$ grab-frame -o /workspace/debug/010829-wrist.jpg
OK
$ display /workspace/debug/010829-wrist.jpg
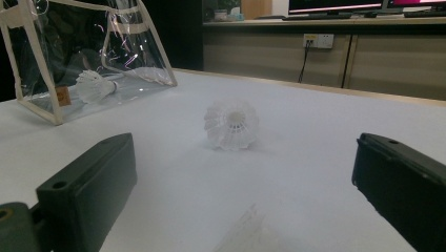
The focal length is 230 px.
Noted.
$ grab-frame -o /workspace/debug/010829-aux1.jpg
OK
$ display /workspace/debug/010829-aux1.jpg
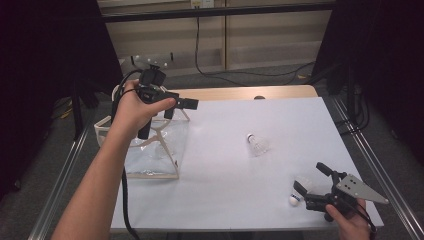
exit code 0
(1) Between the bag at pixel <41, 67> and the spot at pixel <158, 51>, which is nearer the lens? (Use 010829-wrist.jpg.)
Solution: Going with the bag at pixel <41, 67>.
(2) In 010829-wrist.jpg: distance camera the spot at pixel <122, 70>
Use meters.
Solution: About 0.446 m from the camera.
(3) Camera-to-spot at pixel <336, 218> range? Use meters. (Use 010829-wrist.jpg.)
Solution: That's 0.174 m.
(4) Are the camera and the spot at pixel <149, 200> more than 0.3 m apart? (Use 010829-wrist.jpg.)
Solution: no
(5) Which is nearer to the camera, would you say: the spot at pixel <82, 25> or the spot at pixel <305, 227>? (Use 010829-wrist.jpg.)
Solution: The spot at pixel <305, 227> is nearer.
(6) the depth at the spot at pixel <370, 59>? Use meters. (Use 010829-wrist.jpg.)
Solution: Looks like 1.242 m.
